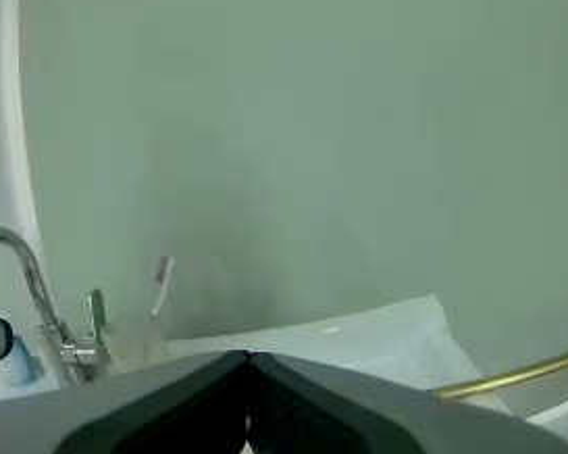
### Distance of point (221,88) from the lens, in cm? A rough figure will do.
Around 50 centimetres.

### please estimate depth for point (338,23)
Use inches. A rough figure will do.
Around 18 inches.

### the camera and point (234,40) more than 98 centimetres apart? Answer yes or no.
No.

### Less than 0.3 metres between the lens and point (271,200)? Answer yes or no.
No.

